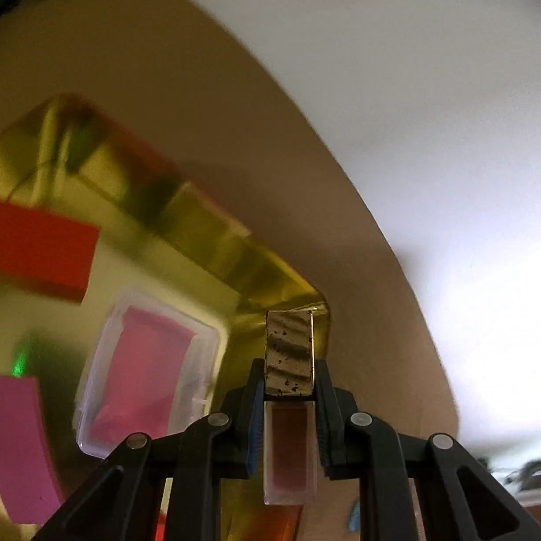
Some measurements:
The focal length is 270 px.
Operator: Can you estimate how wide the gold speckled cap at 289,354 actually is?
Robot: Around 2.0 cm, I'd say.
Operator: How far off is the gold speckled cap at 289,354 from the small lip-gloss tube at 289,453?
Robot: That's roughly 4.0 cm.
